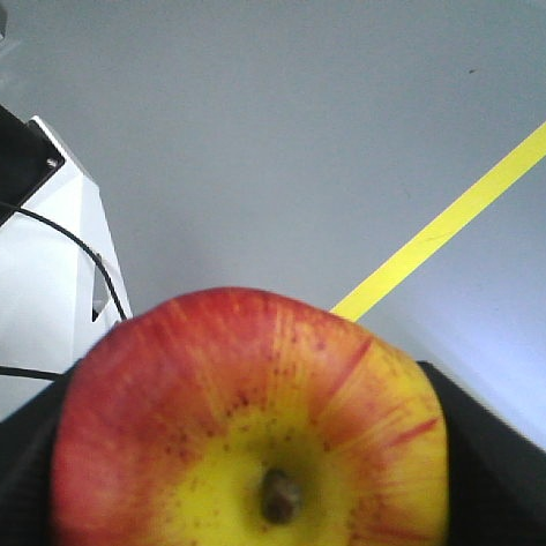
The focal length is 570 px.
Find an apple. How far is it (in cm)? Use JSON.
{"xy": [253, 416], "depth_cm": 8.6}
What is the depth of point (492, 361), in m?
1.034
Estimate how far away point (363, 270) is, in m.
1.204
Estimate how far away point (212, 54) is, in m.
1.671
